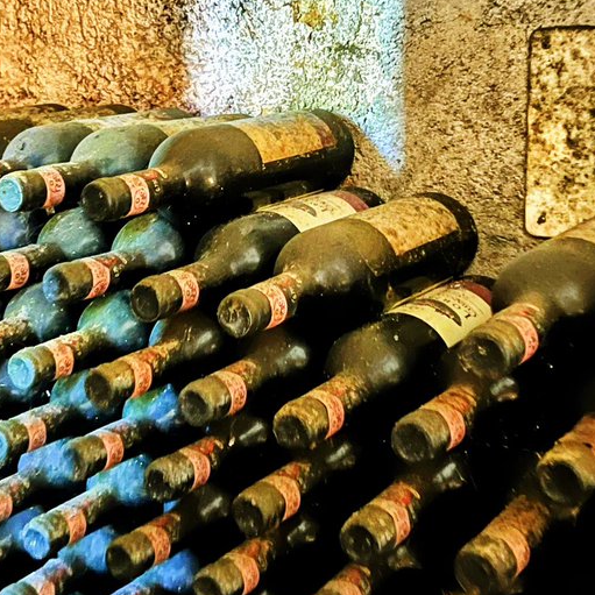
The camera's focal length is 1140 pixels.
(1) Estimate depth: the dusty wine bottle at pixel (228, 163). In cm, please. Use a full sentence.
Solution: The dusty wine bottle at pixel (228, 163) lies at roughly 79.7 cm from the camera.
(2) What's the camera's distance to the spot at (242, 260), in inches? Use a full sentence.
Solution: The spot at (242, 260) lies at roughly 29.4 in from the camera.
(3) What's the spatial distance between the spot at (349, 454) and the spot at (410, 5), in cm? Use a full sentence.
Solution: Taking depth into account, the spot at (349, 454) and the spot at (410, 5) are 44.9 cm apart.
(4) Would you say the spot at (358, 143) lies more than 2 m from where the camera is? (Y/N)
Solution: N
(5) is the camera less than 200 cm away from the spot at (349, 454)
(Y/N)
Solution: Y
